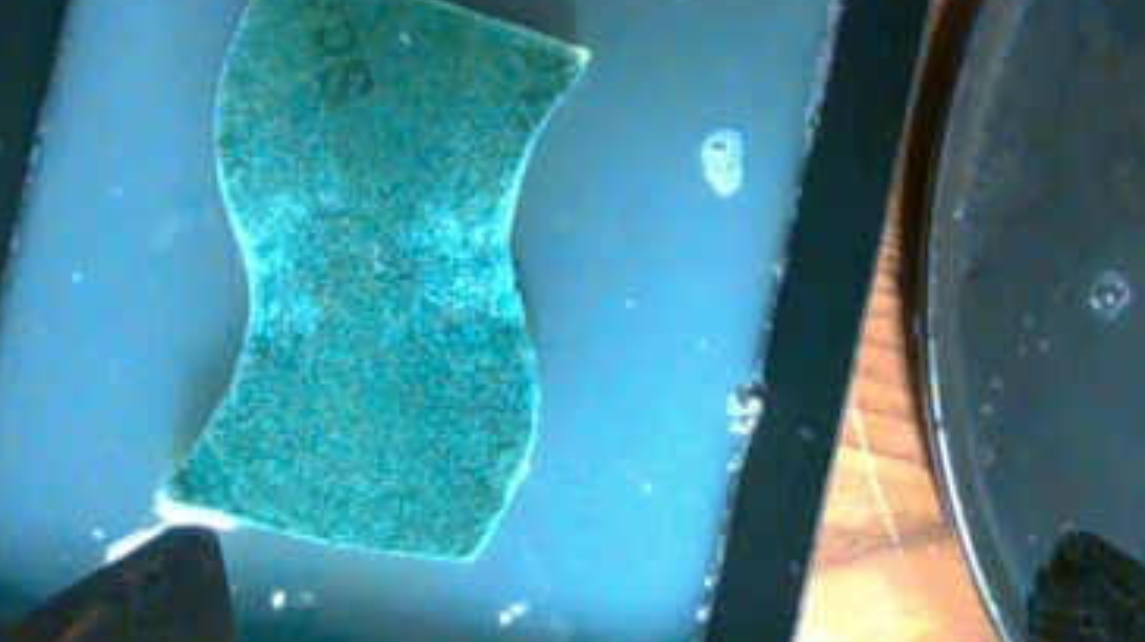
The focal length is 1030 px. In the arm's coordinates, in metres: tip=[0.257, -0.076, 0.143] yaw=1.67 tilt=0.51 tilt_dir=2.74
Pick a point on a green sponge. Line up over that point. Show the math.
Green sponge: pixel (375, 253)
Going straight down, the gripper lands at: (463, 359)
Error right in the image ~ -0.020 m
Error up in the image ~ 0.024 m
Image right, in the arm's axes = (cos(yaw), sin(yaw)) = (cos(1.67), sin(1.67)) = (-0.099, 0.995)
Image up, in the arm's axes = (-sin(yaw), cos(yaw)) = (-0.995, -0.099)
Move = error right * image right + error up * image up = -0.020 * (-0.099, 0.995) + 0.024 * (-0.995, -0.099) = (-0.022, -0.022) m
Goal = tip + move = (0.257, -0.076) + (-0.022, -0.022) = (0.235, -0.098) m
Distance to move = sqrt((-0.022)**2 + (-0.022)**2) = 0.031 m
Lined up before the move (within 0.02 m)? 0.031 >= 0.02, so no
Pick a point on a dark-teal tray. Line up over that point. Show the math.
Dark-teal tray: pixel (668, 347)
Going straight down, the gripper lands at: (463, 359)
Error right in the image ~ 0.050 m
Error up in the image ~ 0.000 m
Image right, in the arm's axes = (cos(yaw), sin(yaw)) = (cos(1.67), sin(1.67)) = (-0.099, 0.995)
Image up, in the arm's axes = (-sin(yaw), cos(yaw)) = (-0.995, -0.099)
Move = error right * image right + error up * image up = 0.050 * (-0.099, 0.995) + 0.000 * (-0.995, -0.099) = (-0.005, 0.050) m
Goal = tip + move = (0.257, -0.076) + (-0.005, 0.050) = (0.252, -0.026) m
Distance to move = sqrt((-0.005)**2 + 0.050**2) = 0.050 m
Lined up before the move (within 0.02 m)? 0.050 >= 0.02, so no
